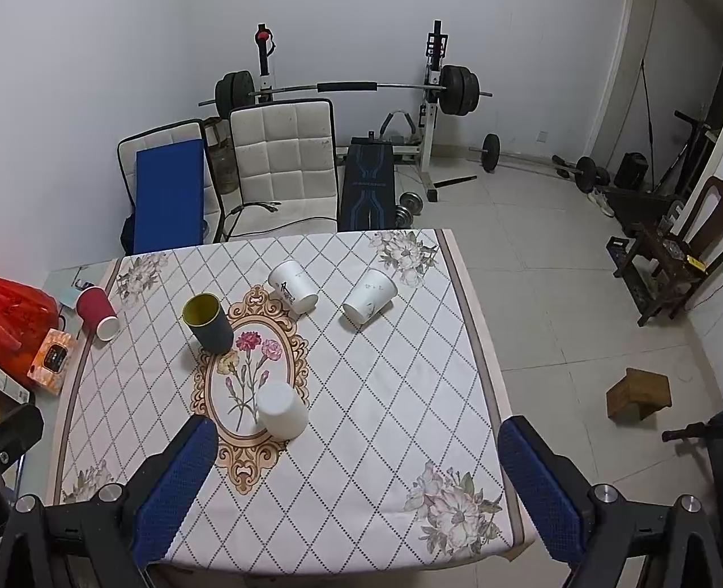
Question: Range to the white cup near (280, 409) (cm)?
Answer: 46.7 centimeters

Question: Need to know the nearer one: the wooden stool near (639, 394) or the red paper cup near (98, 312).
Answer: the red paper cup

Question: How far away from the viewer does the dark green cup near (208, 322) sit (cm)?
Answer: 60.2 centimeters

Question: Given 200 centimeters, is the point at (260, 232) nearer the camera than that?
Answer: yes

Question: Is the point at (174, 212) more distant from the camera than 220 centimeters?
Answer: no

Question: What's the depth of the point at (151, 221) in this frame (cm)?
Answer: 117.2 centimeters

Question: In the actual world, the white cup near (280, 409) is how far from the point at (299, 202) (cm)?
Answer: 112.3 centimeters

